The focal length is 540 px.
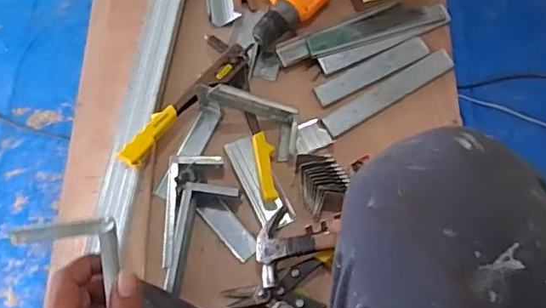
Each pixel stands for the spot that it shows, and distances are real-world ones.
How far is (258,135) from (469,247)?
1.717 feet

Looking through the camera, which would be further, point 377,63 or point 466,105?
point 466,105

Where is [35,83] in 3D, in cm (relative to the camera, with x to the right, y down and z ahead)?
(-75.8, -22.4, 173.3)

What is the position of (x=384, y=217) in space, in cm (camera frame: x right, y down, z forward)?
(6.3, 3.6, 30.5)

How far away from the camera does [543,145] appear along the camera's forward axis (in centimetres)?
151.6

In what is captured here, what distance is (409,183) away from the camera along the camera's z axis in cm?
30.2

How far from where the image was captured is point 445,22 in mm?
876

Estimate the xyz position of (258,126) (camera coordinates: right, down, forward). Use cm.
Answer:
(-2.2, -4.1, 81.1)

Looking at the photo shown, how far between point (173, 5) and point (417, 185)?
2.239ft

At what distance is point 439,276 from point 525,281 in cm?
4.6

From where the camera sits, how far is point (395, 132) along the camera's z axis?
2.704 feet

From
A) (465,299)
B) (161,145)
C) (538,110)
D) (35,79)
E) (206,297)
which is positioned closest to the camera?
(465,299)

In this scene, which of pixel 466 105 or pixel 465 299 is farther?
pixel 466 105

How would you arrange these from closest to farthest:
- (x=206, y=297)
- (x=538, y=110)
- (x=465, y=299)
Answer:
(x=465, y=299) < (x=206, y=297) < (x=538, y=110)

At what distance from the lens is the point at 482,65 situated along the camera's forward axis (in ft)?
5.48

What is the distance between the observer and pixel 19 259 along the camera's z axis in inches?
60.99

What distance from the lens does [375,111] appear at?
0.83 metres

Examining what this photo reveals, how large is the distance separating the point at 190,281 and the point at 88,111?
1.035 ft

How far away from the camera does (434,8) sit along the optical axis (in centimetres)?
88.4

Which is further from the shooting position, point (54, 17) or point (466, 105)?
point (54, 17)

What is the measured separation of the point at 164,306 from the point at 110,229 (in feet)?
0.81

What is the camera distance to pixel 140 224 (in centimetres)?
78.1

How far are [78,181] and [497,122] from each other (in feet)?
3.92
